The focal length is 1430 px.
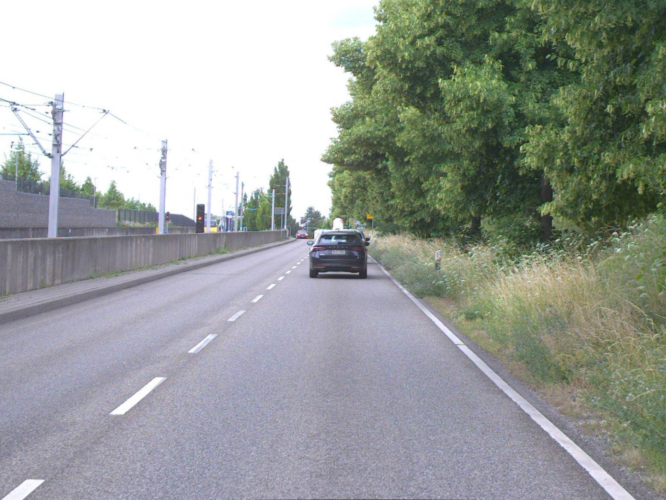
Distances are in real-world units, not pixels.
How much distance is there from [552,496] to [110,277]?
28.5 meters

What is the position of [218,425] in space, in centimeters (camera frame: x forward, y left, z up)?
(1110, 89, -135)

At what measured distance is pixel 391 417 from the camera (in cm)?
1152

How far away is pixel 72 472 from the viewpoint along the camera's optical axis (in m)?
8.87

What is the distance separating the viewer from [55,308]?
2532cm

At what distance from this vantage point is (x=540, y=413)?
12.0 metres

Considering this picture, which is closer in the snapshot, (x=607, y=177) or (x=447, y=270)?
(x=607, y=177)

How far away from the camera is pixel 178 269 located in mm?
44580

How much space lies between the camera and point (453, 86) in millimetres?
26250

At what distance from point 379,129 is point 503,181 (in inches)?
489

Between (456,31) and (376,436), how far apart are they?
17633 mm

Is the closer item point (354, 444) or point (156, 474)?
point (156, 474)

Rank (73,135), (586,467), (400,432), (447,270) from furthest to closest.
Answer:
(73,135)
(447,270)
(400,432)
(586,467)

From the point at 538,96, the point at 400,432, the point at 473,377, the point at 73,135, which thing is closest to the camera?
the point at 400,432

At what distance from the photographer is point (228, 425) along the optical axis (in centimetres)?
1109

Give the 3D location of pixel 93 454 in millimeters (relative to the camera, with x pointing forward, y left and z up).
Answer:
(9663, 1614, -1373)

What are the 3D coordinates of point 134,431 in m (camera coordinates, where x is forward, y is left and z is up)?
(10.75, 1.49, -1.35)

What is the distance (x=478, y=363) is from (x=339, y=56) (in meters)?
42.3

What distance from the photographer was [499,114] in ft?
85.8

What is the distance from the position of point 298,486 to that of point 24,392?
547 cm

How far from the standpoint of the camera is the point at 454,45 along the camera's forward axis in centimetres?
2759

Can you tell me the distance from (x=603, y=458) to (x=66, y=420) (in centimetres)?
429

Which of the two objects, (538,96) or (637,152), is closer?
(637,152)
